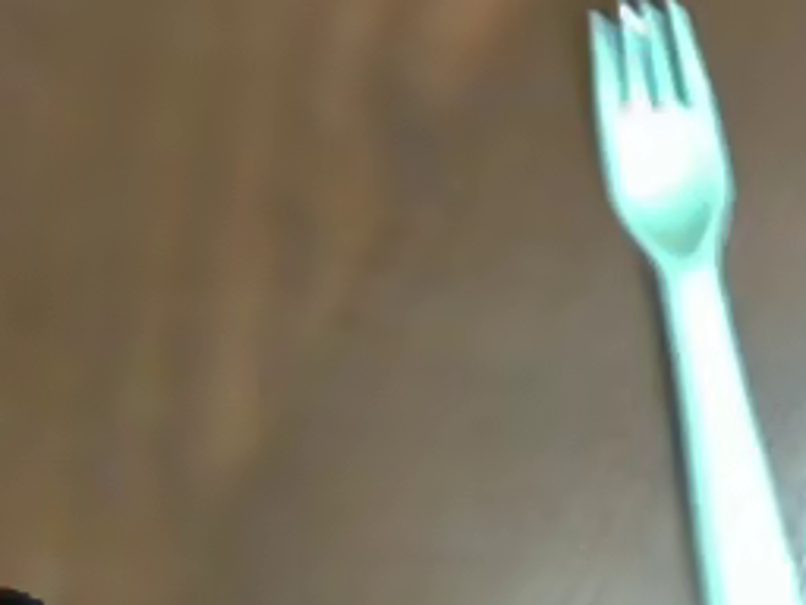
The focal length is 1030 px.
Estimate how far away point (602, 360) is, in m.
0.243
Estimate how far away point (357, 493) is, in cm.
25.6
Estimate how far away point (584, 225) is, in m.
0.237
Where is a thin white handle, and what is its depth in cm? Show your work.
Pixel: (735, 508)
Edge pixels: (692, 476), (765, 458)
Span in pixels = √((765 - 692)² + (476 - 458)²) = 75 px
Actual span ≈ 1.8 cm
Depth = focal length × actual span / span in pixels = 1030 × 1.8 / 75 = 24.7 cm
